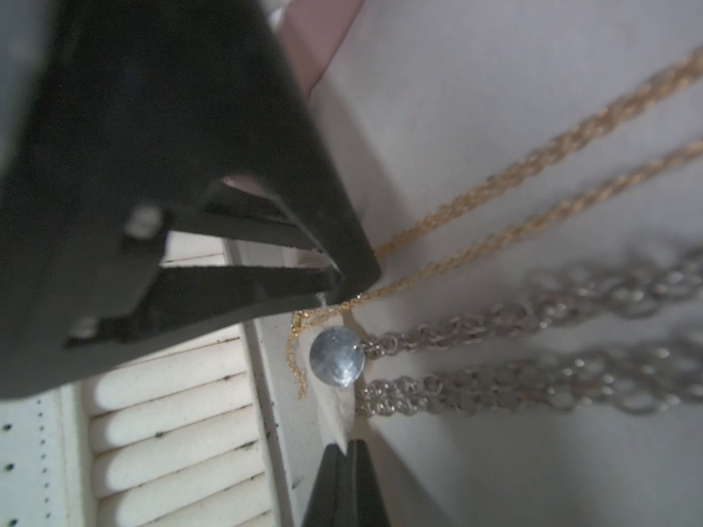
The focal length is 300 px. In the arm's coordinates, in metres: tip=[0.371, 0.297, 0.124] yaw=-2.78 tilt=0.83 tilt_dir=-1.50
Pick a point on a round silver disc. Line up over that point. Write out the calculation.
Round silver disc: pixel (337, 357)
Going straight down, the gripper lands at: (324, 437)
Error right in the image ~ -0.004 m
Error up in the image ~ 0.026 m
Image right, in the arm's axes = (cos(yaw), sin(yaw)) = (cos(-2.78), sin(-2.78)) = (-0.935, -0.354)
Image up, in the arm's axes = (-sin(yaw), cos(yaw)) = (0.354, -0.935)
Move = error right * image right + error up * image up = -0.004 * (-0.935, -0.354) + 0.026 * (0.354, -0.935) = (0.013, -0.023) m
New position = tip + move = (0.371, 0.297) + (0.013, -0.023) = (0.384, 0.274) m
Length of the move = sqrt(0.013**2 + (-0.023)**2) = 0.026 m
Lined up already (within 0.02 m)? 0.026 >= 0.02, so no
